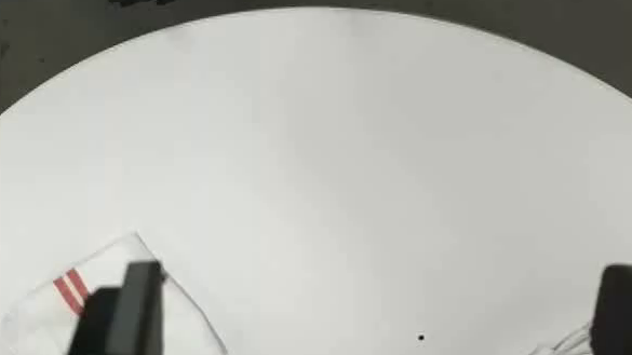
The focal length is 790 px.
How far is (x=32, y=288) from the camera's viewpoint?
2.407 ft

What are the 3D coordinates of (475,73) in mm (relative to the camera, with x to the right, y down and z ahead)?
(122, -80, 636)

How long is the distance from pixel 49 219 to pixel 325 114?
0.901 ft

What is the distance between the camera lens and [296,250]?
2.268ft

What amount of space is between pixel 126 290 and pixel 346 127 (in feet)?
1.715

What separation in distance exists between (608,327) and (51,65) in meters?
1.389

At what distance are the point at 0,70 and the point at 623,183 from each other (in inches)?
45.43

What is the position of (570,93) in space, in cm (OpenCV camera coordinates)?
(19.2, -6.4, 63.2)

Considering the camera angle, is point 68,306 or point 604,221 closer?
point 604,221

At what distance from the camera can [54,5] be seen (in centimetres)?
138.7

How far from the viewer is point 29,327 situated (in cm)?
74.6

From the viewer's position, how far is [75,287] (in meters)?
0.728

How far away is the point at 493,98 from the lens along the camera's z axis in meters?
0.639

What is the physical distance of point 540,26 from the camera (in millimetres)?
1351

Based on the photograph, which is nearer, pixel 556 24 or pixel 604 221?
pixel 604 221

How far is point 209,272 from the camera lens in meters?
0.709

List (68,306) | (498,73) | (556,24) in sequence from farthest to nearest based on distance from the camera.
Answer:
(556,24) > (68,306) > (498,73)

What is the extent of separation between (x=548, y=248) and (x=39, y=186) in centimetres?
44.3

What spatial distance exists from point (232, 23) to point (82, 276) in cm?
27.8

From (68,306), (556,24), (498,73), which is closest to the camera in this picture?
(498,73)

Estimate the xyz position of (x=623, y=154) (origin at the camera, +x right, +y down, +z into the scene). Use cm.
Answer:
(23.4, -1.7, 64.1)

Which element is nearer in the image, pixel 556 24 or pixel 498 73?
pixel 498 73

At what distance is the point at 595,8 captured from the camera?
4.383 feet
